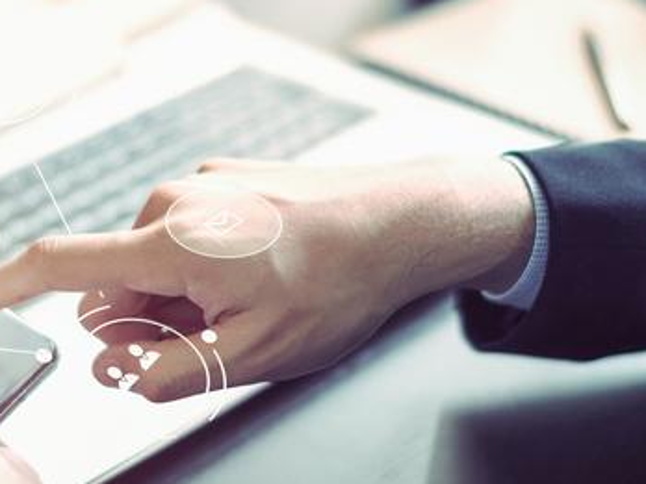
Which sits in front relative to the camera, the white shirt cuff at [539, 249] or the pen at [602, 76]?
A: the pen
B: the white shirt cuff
B
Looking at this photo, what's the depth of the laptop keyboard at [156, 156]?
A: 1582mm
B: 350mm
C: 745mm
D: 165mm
C
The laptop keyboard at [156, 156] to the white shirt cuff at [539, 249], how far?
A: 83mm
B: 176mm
B
